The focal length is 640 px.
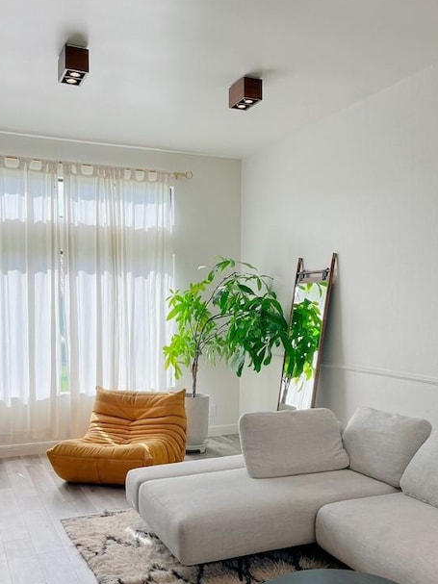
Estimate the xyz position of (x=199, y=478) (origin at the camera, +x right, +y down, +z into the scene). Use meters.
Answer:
(-0.11, 1.02, 3.46)

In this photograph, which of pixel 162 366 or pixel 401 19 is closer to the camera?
pixel 401 19

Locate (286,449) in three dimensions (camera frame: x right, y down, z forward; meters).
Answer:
(0.38, 0.90, 3.57)

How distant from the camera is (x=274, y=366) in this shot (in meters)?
5.60

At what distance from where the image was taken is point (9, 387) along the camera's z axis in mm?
5404

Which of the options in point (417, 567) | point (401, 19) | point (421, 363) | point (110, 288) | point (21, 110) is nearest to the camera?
point (417, 567)

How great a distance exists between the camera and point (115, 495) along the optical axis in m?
4.36

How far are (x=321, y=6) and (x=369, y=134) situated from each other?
1.52m

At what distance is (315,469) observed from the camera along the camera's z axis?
359cm

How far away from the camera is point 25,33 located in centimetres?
336

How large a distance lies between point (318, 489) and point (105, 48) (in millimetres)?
2617

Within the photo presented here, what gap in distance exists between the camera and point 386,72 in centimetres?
392

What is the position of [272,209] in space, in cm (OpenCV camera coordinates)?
(48, -74, 574)

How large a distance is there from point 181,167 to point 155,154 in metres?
0.28

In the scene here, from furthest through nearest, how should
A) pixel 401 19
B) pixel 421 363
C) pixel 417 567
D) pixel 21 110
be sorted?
pixel 21 110 > pixel 421 363 > pixel 401 19 > pixel 417 567

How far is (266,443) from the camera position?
356 centimetres

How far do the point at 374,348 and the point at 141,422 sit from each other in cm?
191

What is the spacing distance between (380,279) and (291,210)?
139 centimetres

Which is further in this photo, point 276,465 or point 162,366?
point 162,366

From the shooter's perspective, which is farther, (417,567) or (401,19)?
(401,19)

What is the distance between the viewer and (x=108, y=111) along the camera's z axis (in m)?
4.77

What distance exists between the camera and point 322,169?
16.2 ft

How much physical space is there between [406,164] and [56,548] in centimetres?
308
